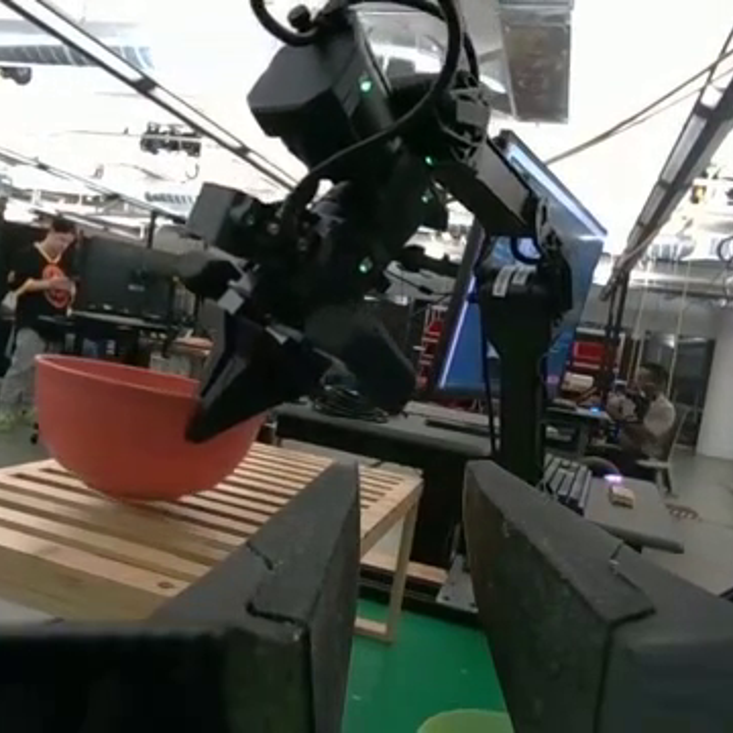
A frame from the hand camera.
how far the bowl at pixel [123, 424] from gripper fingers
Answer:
Approx. 11.1 inches
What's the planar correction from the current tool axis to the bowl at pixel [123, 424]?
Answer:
Left: 5.3 inches, down: 3.6 inches
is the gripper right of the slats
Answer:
Yes
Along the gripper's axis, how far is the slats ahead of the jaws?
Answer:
Approx. 8.3 inches
